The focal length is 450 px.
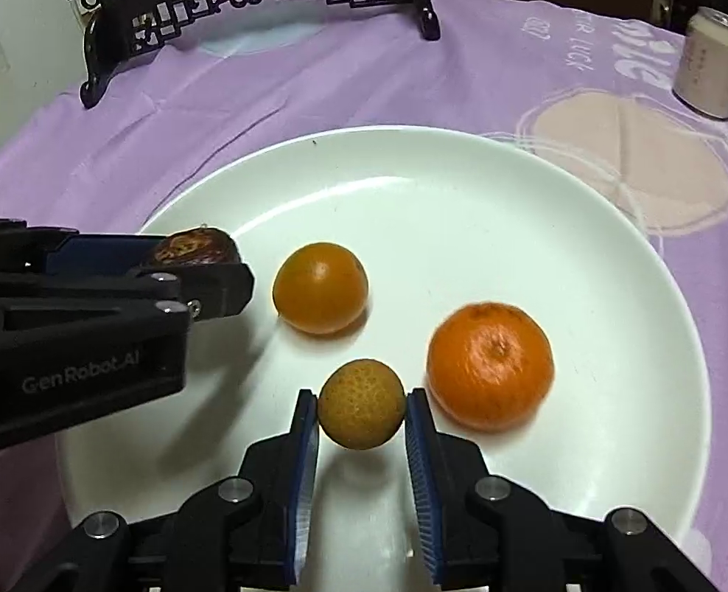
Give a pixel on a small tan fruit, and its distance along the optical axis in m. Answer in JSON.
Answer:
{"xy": [361, 405], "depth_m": 0.115}

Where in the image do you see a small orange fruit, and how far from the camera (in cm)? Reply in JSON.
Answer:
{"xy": [319, 287], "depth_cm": 16.9}

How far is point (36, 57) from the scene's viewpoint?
929 mm

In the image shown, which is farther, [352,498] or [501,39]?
[501,39]

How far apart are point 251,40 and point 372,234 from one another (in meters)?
0.352

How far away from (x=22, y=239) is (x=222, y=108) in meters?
0.257

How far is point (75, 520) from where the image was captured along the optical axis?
120mm

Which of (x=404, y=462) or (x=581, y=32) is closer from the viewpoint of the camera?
(x=404, y=462)

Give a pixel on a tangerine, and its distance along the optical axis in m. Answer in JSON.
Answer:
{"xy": [488, 363], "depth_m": 0.141}

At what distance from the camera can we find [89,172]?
29.6cm

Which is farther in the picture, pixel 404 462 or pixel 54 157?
pixel 54 157

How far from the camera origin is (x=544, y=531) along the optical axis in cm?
6.5

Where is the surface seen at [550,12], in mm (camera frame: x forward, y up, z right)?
(422, 330, 219)

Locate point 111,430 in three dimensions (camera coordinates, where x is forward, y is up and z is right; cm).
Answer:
(15.7, -5.4, -10.2)

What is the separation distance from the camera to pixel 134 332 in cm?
7.5

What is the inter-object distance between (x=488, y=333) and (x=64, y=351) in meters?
0.122

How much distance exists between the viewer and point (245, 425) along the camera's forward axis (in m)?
0.170

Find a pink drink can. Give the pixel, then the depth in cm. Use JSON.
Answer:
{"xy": [712, 62], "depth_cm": 25.0}

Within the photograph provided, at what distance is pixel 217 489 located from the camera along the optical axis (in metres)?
0.080

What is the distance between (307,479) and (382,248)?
0.138 m

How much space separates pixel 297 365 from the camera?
183 millimetres
